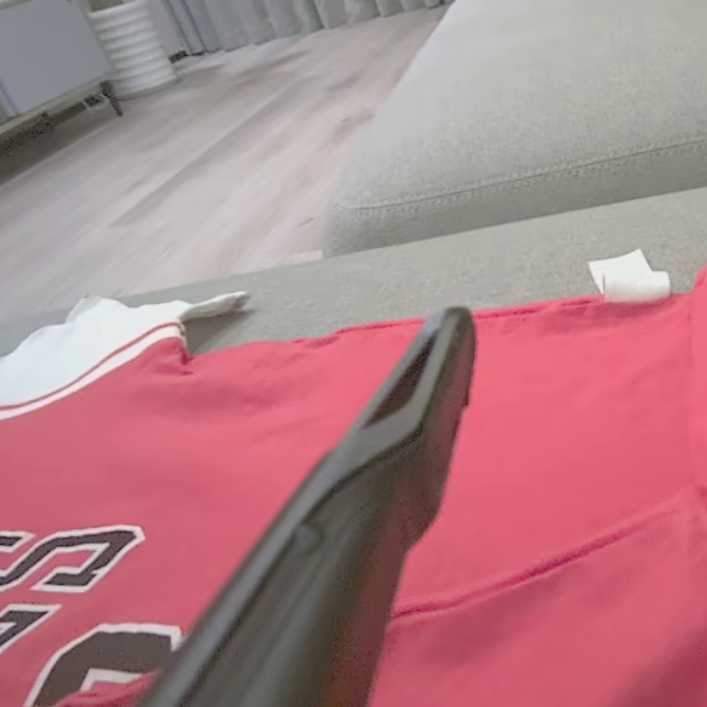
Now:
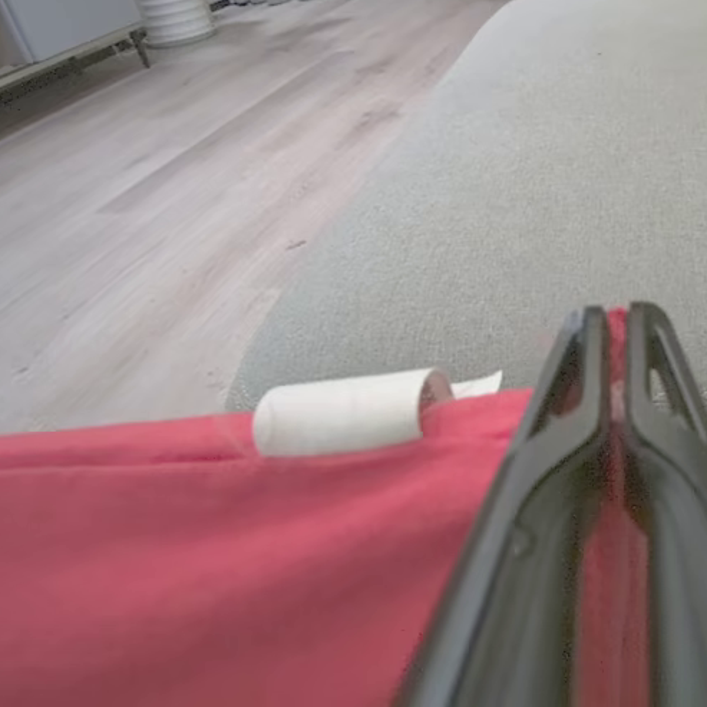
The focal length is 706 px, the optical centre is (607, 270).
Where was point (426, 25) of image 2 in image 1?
[384, 45]
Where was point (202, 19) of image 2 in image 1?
[165, 68]
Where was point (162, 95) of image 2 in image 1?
[142, 134]
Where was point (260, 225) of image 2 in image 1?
[268, 213]
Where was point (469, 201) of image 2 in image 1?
[484, 76]
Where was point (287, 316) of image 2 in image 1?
[363, 156]
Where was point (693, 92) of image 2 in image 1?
out of view
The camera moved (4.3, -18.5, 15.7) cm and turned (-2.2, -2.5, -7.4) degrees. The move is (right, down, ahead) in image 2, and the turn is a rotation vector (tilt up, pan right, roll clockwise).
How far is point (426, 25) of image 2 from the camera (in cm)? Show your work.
Match in image 1: (384, 45)
Lens distortion: small
With the camera's turn undone = (384, 45) rotated by (2.2, 2.5, 7.4) degrees = (447, -7)
Shift in y = -7 − 25 = -32 px
Pixels from centre = -7 − 270 = -277 px
Depth = (focal length × move down − pixels from centre × move ahead) ÷ shift = (706 × (-18.5) − (-277) × 15.7) ÷ (-32) = (-13061 − (-4348.9)) ÷ (-32) = -8712.1 ÷ (-32) = 272.3 cm
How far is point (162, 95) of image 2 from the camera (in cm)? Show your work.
Match in image 1: (142, 134)
Lens distortion: small
With the camera's turn undone = (142, 134) rotated by (2.2, 2.5, 7.4) degrees = (203, 54)
Shift in x = 203 − 162 = 41 px
Pixels from centre = 203 − 607 = -404 px
Depth = (focal length × move right − pixels from centre × move ahead) ÷ shift = (706 × 4.3 − (-404) × 15.7) ÷ 41 = (3035.8 − (-6342.8)) ÷ 41 = 9378.6 ÷ 41 = 228.7 cm
